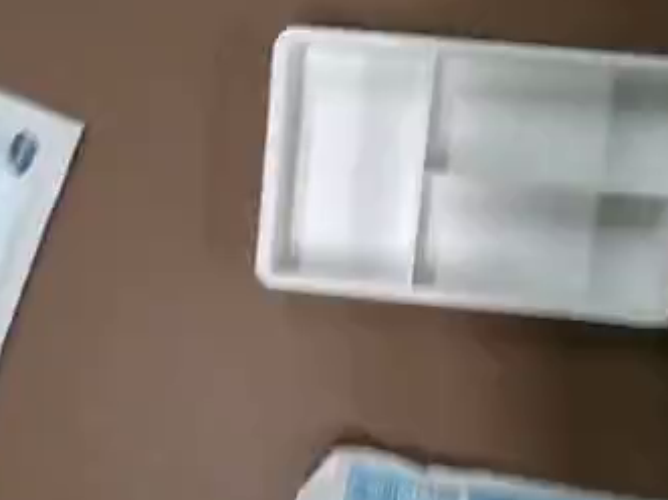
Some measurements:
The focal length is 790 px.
* **viewer distance to the spot at pixel <231, 438> (metres):** 0.488
* **depth reading for the spot at pixel <624, 105> (metres):** 0.455
* **distance from camera to the spot at pixel <594, 283> (metres):** 0.465
* **distance camera to the spot at pixel <366, 85> (metres):** 0.464
* **distance from camera to the spot at pixel <624, 109> (metres):** 0.455
* **the spot at pixel <315, 109> camera depth (metres):** 0.466
* **the spot at pixel <334, 295> range from camera (metres):** 0.477
